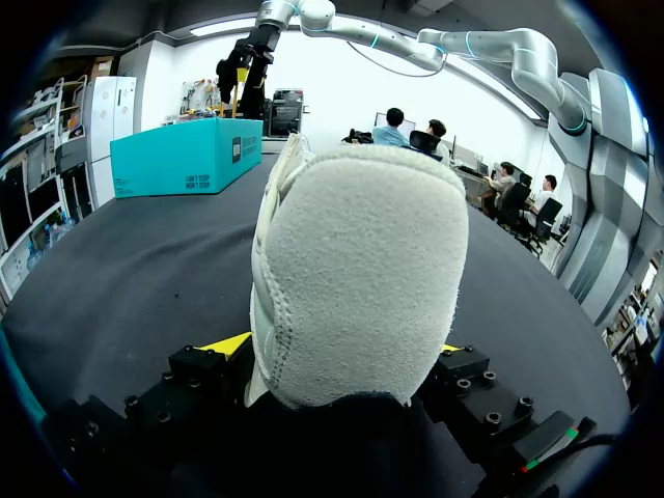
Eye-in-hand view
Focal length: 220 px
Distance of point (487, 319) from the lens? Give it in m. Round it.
About 0.17 m.
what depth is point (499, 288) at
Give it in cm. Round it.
Point (499, 288) sits about 21 cm away.
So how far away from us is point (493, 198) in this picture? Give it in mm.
Point (493, 198) sits about 2589 mm away.
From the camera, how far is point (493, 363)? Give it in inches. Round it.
Close to 5 in.
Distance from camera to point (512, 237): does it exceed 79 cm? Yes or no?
no
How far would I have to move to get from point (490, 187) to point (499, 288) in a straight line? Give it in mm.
My estimate is 3384 mm.
